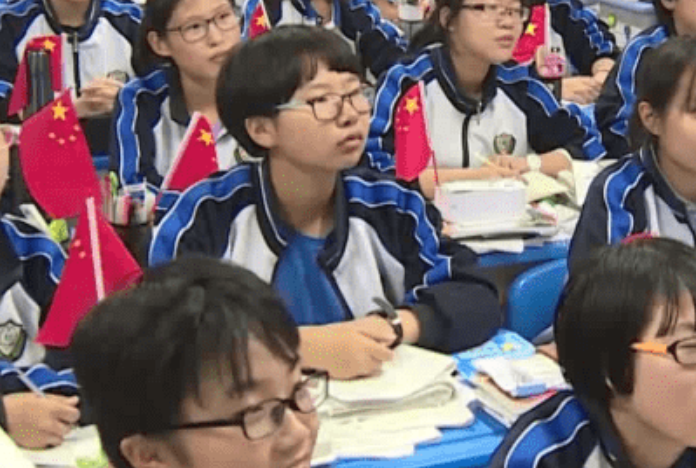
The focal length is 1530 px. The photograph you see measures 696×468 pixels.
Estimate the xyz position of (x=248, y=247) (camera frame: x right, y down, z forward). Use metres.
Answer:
(-0.16, 0.02, 2.57)

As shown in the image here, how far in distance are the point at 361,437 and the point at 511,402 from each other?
230mm

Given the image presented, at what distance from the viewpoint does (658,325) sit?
166 centimetres

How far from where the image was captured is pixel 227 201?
2562 millimetres

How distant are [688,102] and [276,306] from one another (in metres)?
1.44

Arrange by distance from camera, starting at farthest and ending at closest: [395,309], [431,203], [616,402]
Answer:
[431,203] > [395,309] > [616,402]

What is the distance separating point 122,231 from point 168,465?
1.43 m

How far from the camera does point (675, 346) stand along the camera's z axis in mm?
1657

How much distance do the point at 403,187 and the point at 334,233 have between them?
0.15 metres

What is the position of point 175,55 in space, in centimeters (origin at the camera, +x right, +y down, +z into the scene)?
(-40, -41, 355)

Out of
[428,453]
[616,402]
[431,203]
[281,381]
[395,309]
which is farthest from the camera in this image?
[431,203]

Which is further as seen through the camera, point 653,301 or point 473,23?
point 473,23

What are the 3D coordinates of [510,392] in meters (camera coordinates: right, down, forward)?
(0.24, 0.23, 2.22)

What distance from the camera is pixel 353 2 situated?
459 centimetres

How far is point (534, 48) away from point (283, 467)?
2.88 m

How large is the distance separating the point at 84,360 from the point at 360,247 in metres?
1.19

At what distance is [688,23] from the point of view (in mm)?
4027

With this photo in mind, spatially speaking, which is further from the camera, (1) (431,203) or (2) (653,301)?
(1) (431,203)

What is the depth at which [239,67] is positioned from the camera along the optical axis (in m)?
2.58

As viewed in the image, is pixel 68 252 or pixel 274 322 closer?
pixel 274 322

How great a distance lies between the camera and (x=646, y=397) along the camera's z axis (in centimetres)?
166

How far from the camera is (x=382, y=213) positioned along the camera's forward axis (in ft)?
8.51

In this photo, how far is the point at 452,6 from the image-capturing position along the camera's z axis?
3.48 meters
